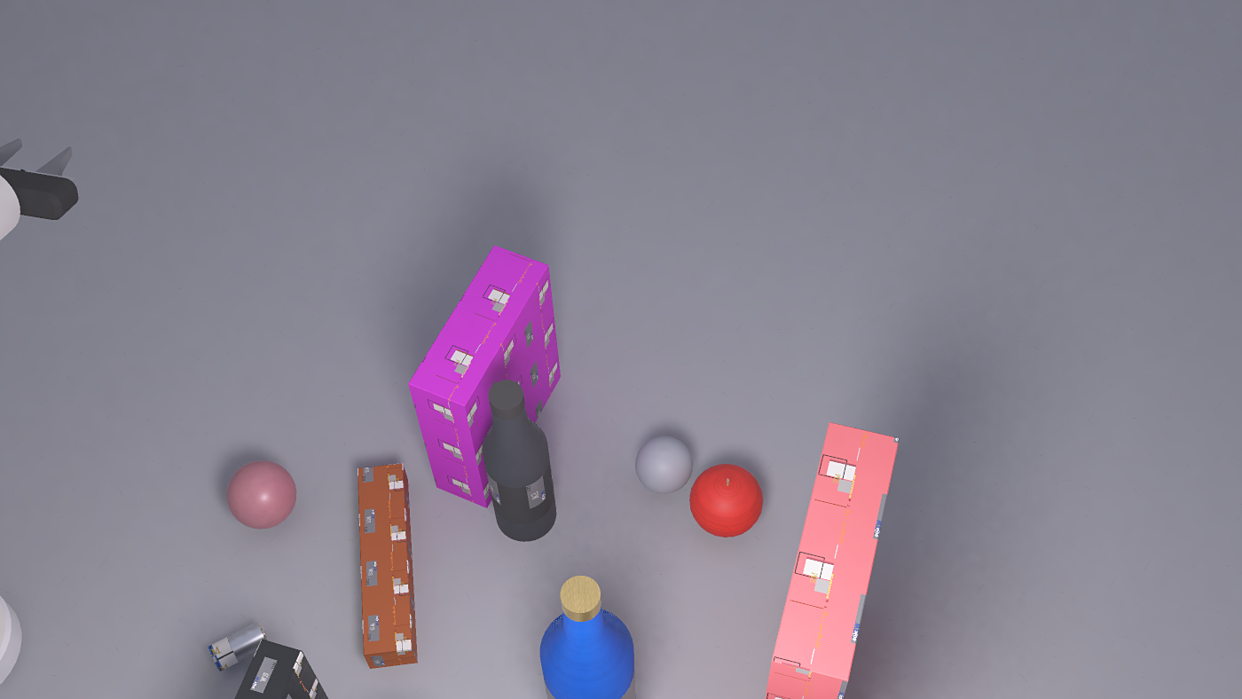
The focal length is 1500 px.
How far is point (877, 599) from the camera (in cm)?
142.7
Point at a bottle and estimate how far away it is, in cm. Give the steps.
Location: (586, 647)
Edges: (543, 637), (631, 637)
Size in the image = 631 − 543 = 88 px
Actual size ≈ 7.0 cm
Distance = focal length × actual size ÷ size in the image = 1500 × 7.0 ÷ 88 = 119.3 cm
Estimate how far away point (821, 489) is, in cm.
114.7
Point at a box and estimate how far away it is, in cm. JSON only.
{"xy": [480, 357], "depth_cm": 134.4}
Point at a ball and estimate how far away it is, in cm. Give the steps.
Location: (664, 465)
Edges: (635, 465), (692, 465)
Size in the image = 692 − 635 = 57 px
Actual size ≈ 5.5 cm
Distance = focal length × actual size ÷ size in the image = 1500 × 5.5 ÷ 57 = 144.7 cm
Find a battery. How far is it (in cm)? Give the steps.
Location: (237, 646)
Edges: (212, 659), (265, 632)
Size in the image = √((265 − 212)² + (659 − 632)²) = 59 px
Actual size ≈ 5.2 cm
Distance = focal length × actual size ÷ size in the image = 1500 × 5.2 ÷ 59 = 132.2 cm
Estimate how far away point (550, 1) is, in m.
1.860
